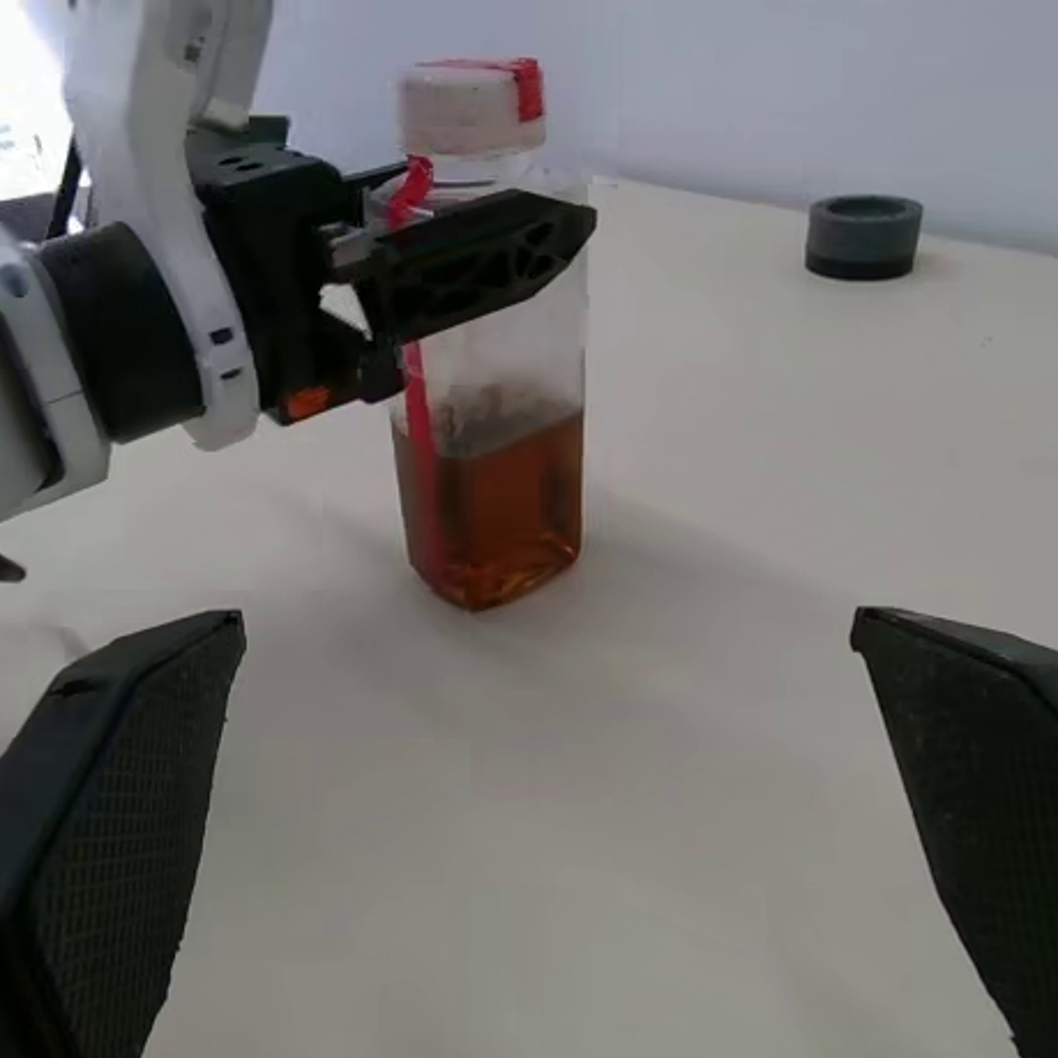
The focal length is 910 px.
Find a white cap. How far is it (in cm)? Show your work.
Pixel: (462, 109)
Opposite edges: (399, 110), (542, 106)
Size in the image = √((542 - 399)² + (110 - 106)²) = 143 px
Real size ≈ 3.4 cm
Distance = focal length · real size / size in the image = 910 · 3.4 / 143 = 21.6 cm
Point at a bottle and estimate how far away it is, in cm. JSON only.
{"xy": [487, 413], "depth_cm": 25.8}
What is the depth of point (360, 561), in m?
0.32
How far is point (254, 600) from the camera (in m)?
0.31
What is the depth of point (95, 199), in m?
0.20
